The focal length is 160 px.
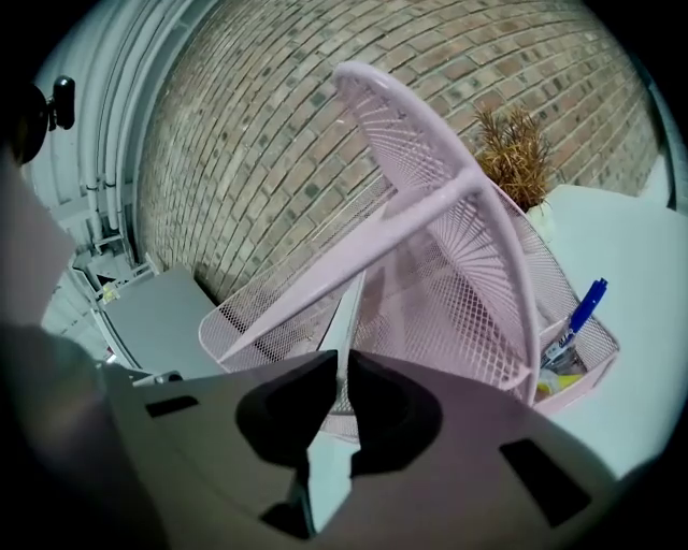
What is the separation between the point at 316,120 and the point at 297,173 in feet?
0.51

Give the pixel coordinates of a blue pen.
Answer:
(579, 312)

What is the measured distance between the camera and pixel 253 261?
23.84 inches

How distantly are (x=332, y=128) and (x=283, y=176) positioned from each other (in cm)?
19.7

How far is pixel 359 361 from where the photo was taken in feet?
0.29

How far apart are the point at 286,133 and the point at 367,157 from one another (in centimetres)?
24.7

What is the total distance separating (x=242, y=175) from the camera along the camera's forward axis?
0.46 m

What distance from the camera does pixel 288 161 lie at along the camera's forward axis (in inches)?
16.02

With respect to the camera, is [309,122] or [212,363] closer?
[309,122]

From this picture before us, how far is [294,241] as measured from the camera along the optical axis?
516 millimetres

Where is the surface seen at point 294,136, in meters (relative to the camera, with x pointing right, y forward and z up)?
(-0.135, 0.371, 0.377)

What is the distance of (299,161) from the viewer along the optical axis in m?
0.40

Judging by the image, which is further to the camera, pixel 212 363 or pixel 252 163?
pixel 212 363

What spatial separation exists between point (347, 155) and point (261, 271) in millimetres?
516

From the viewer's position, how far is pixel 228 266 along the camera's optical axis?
66.6 centimetres

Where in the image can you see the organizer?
[450,247]

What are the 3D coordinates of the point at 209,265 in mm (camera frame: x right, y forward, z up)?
(-696, 711, 24)

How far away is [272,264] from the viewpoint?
0.58 meters

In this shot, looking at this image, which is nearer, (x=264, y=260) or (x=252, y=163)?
(x=252, y=163)
